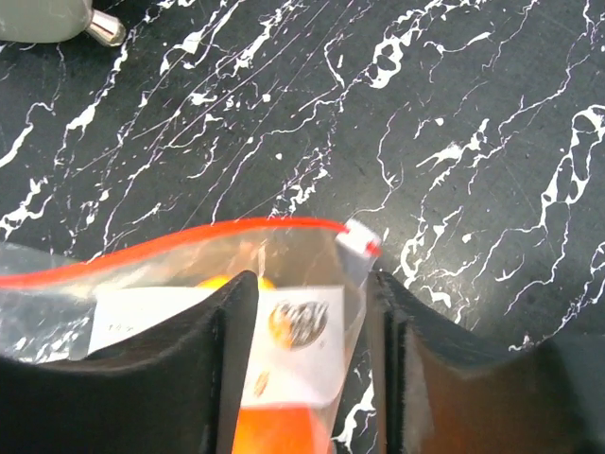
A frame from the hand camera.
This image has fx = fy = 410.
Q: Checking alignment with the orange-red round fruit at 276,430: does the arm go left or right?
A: I'd say left.
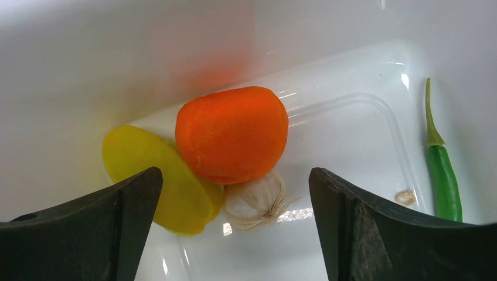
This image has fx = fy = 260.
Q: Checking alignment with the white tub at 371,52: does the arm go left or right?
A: I'd say right.
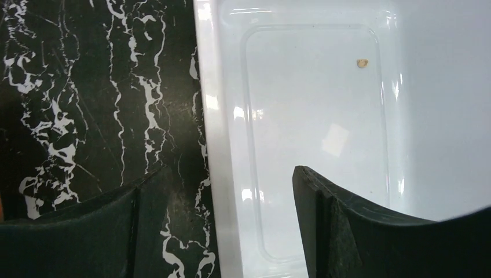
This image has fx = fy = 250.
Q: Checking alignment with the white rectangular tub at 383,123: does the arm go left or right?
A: I'd say right.
